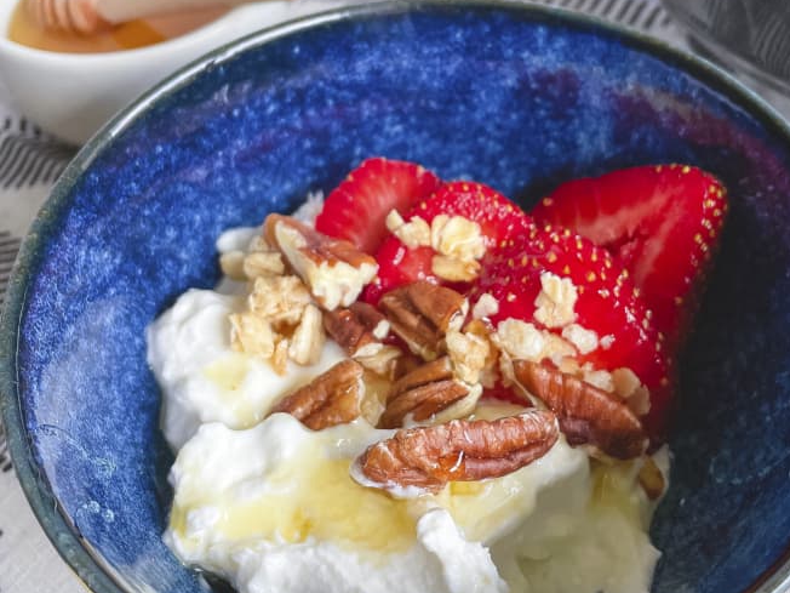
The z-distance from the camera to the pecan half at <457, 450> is 26 centimeters.
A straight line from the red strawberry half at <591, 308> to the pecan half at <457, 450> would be 4 centimeters long.
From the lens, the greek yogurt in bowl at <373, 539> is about 26 centimeters away.
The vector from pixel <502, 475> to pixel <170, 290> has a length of 7 centimeters.
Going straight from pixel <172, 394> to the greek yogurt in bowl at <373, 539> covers 5 centimeters.
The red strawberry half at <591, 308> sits 28 centimeters from the camera.
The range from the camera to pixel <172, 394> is 28 centimeters.
